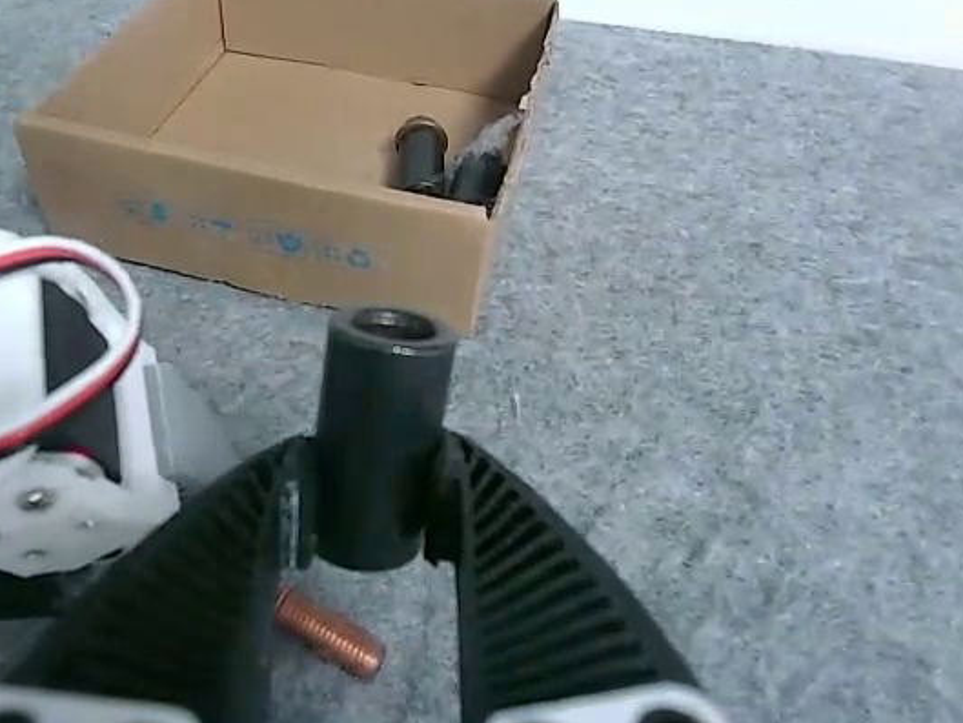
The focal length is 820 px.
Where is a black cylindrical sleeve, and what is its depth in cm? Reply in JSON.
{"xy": [375, 394], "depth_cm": 12.3}
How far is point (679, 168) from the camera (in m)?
0.336
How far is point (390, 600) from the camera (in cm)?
20.2
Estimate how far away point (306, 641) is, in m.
0.188
